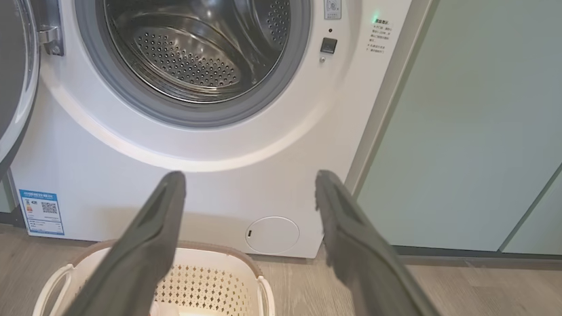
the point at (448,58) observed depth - 53.0 centimeters
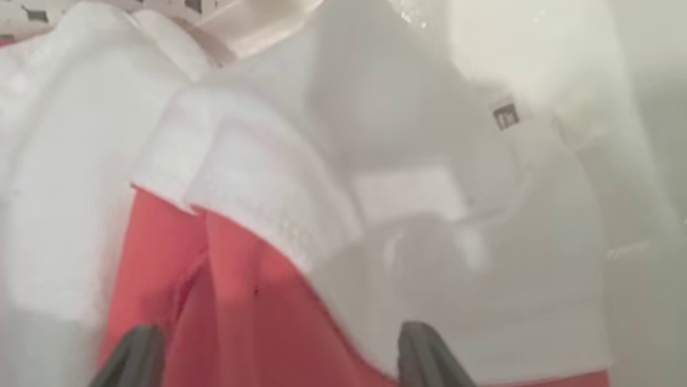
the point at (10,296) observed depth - 16.3 centimeters
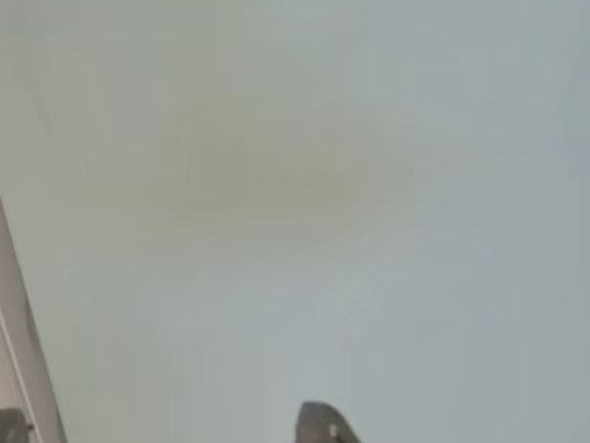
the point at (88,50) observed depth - 25.6 centimeters
